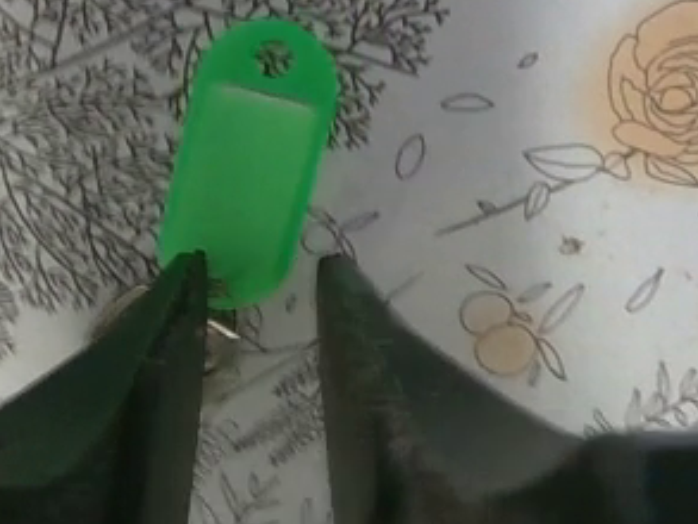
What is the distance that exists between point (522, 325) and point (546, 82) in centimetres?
4.1

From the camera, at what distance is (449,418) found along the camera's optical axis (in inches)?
3.37

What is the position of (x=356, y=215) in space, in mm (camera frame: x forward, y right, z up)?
(152, 1, 8)

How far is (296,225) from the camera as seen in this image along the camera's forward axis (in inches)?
5.58

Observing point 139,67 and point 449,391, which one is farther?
point 139,67

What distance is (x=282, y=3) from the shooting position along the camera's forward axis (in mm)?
139

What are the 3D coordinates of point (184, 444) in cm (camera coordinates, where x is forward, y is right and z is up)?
(14.2, -2.5, -2.7)

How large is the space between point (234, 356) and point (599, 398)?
0.062 m

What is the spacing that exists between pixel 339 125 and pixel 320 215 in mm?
15

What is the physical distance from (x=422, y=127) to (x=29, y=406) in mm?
81

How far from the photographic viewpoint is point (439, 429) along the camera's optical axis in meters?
0.082

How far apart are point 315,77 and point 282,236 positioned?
2.4 centimetres

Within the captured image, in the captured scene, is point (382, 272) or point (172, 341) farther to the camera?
point (382, 272)

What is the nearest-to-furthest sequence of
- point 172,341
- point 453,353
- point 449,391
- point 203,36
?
point 449,391
point 172,341
point 203,36
point 453,353

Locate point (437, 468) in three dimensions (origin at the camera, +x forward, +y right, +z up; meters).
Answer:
(0.070, 0.006, -0.015)

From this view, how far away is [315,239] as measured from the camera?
0.502 ft

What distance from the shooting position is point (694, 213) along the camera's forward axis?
15.3 cm

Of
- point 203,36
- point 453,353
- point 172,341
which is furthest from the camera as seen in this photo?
point 453,353

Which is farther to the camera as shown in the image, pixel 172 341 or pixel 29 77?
pixel 29 77

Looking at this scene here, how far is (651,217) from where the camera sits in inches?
6.03

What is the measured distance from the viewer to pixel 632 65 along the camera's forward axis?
0.472 feet

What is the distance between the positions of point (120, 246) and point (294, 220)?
32mm

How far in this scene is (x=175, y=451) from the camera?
0.129 meters
